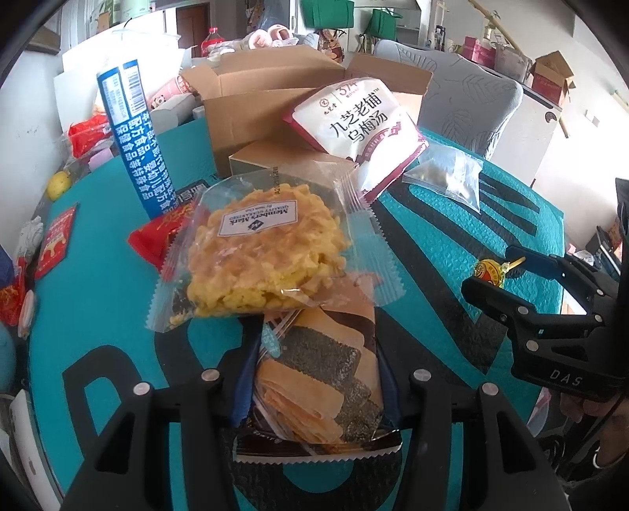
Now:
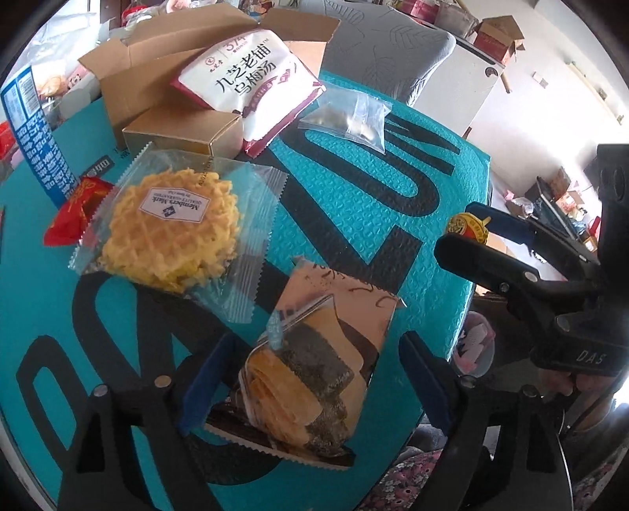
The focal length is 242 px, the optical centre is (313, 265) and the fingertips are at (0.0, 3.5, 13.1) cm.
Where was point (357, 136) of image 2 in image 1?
[456, 195]
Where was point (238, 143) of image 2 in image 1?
[353, 192]
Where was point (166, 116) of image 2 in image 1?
[274, 151]
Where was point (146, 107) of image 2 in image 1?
[252, 138]
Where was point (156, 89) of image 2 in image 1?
[264, 122]
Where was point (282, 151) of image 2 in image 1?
[391, 204]
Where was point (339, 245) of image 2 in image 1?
[450, 302]
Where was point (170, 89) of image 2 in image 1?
[282, 124]
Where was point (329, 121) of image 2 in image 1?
[430, 177]
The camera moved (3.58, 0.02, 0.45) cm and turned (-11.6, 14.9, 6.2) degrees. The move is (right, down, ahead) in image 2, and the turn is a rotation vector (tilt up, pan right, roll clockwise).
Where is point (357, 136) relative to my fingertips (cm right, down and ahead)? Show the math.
Same point in image 1: (456, 195)
Lens distortion: too large to triangulate
Depth ≈ 21.4 cm
Right of the camera ≈ 4.4 cm
Down from the camera ≈ -12.9 cm
Offset = (right, down, depth) - fingertips = (4.4, -12.9, 21.4) - (0.0, 3.5, 13.1) = (4.4, -16.4, 8.3) cm
Between the fingers? no
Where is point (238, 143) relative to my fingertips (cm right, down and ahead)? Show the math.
Same point in image 1: (353, 192)
Lens distortion: too large to triangulate
Depth ≈ 17.1 cm
Right of the camera ≈ -6.1 cm
Down from the camera ≈ -9.9 cm
Offset = (right, down, depth) - fingertips = (-6.1, -9.9, 17.1) - (0.0, 3.5, 13.1) = (-6.1, -13.4, 4.0) cm
Between the fingers? no
